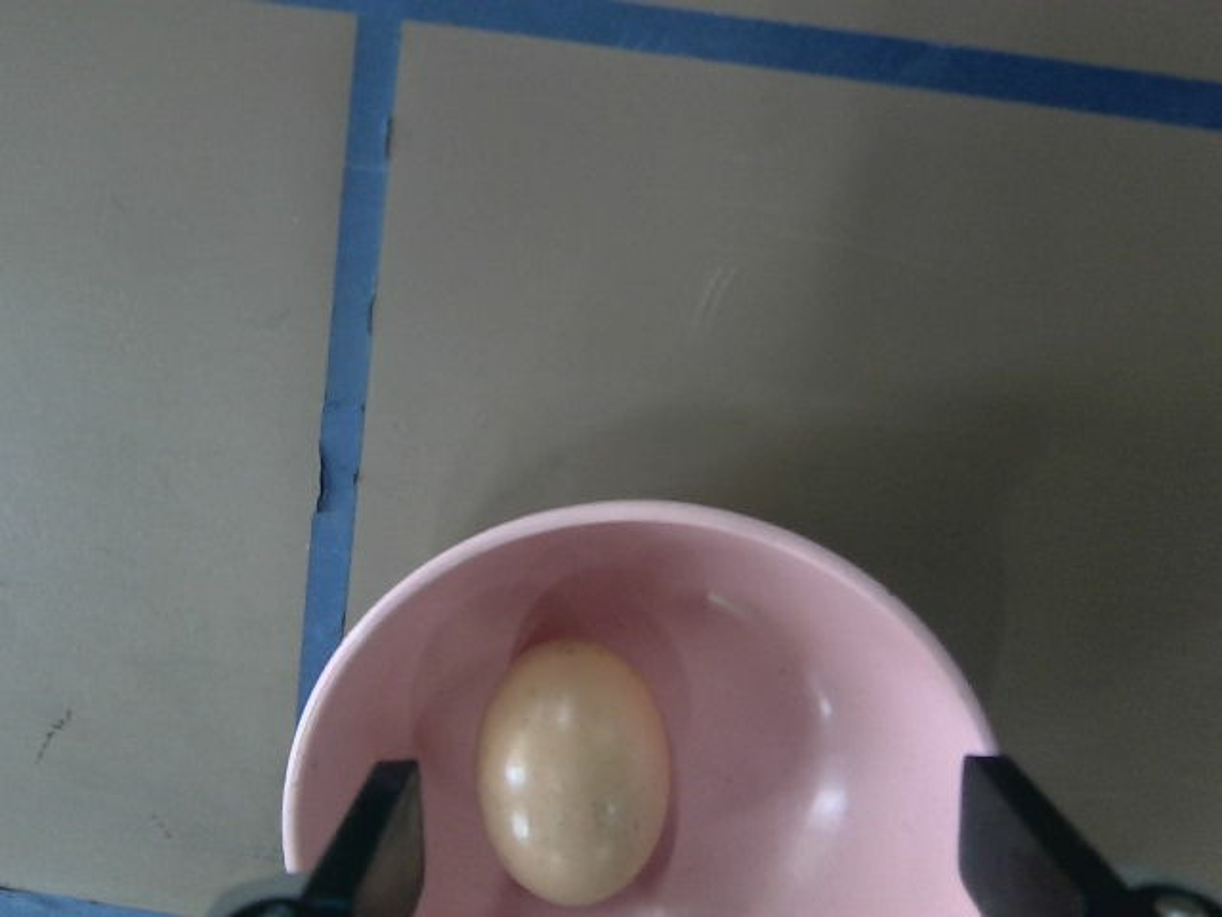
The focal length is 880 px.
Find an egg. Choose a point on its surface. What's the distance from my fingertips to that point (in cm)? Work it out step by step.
Where the fingertips would meet: at (684, 778), depth ≈ 16.0 cm
Egg: at (575, 753), depth ≈ 18.5 cm
Ahead = object depth − fingertip depth = 18.5 − 16.0 = 2.5 cm
Right of the fingertips ≈ -2.1 cm
Down from the fingertips ≈ 0.4 cm
Distance = √(ahead² + right² + down²) = √(2.5² + (-2.1)² + 0.4²) = 3.3 cm
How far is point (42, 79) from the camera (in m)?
0.201
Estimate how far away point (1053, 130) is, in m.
0.190
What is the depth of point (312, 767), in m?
0.169
